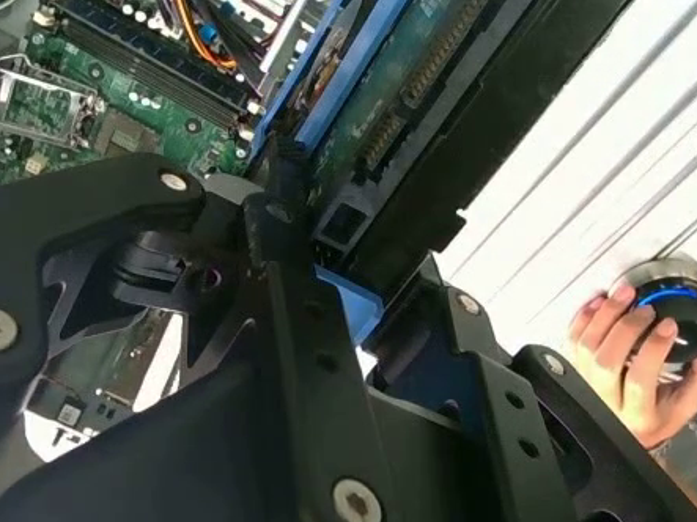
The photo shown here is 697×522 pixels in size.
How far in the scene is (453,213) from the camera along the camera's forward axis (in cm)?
12.4

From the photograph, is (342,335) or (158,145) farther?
(158,145)

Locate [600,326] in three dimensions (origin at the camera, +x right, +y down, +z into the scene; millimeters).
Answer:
(189, 49, 490)

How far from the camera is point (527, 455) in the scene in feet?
0.303

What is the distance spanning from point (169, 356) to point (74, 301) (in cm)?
41.8

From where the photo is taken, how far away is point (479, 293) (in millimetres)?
525

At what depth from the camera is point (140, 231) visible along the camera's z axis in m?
0.101

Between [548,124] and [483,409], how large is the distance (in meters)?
0.379

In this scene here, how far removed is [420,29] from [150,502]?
94mm

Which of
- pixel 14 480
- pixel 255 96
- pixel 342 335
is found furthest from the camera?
pixel 255 96

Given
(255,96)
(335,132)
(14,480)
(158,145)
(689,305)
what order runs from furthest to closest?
(689,305) > (158,145) > (255,96) > (335,132) > (14,480)

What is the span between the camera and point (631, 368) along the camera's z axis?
0.480 meters

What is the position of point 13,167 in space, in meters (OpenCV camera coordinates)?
(-0.259, -0.072, 0.458)

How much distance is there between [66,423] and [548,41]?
15.19 inches

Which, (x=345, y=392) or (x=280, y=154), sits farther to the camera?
(x=280, y=154)

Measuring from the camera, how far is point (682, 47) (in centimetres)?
40.2

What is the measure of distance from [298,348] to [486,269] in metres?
0.443

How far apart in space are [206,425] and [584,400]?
7.2cm

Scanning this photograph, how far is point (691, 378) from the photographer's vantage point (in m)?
0.496

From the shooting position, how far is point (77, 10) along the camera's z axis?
36.3 cm

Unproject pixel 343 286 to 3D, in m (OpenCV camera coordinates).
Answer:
(-0.001, 0.005, 0.123)

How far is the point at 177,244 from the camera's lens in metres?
0.105
